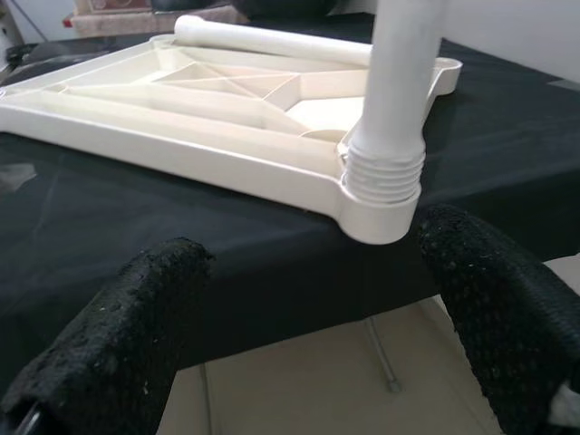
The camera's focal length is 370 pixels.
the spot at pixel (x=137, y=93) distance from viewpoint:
45.4 cm.
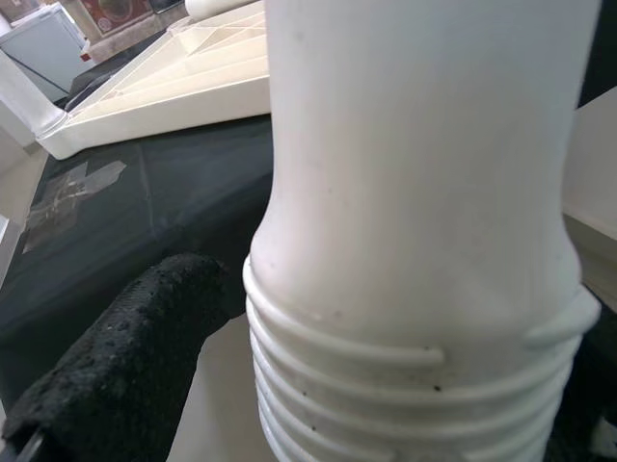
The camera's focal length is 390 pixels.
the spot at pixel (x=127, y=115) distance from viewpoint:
45.3 cm.
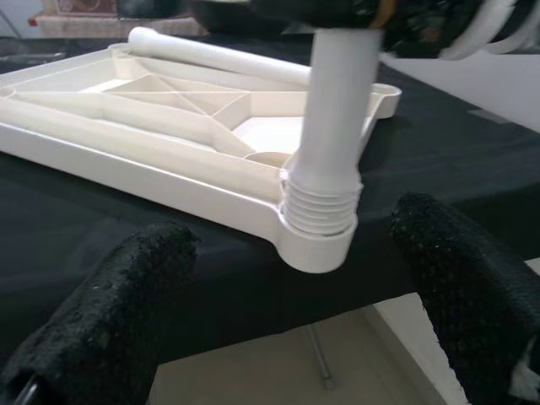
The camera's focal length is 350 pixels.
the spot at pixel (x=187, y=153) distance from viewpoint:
32.1 cm.
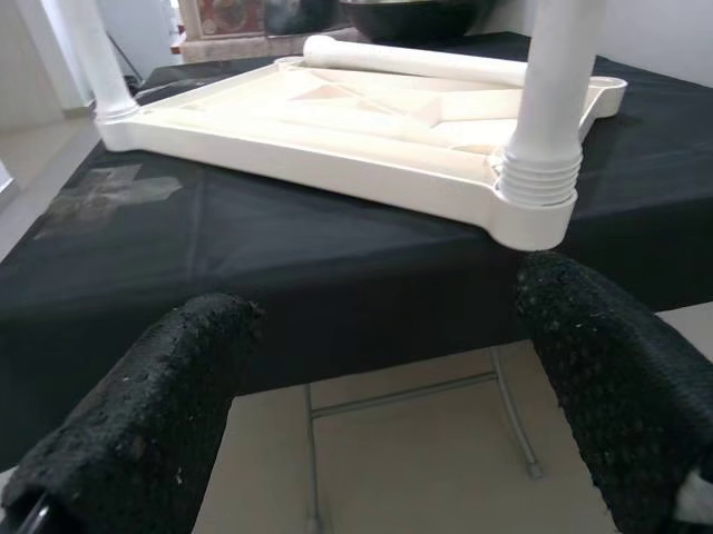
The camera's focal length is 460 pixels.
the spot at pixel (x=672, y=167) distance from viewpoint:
41.9 cm.
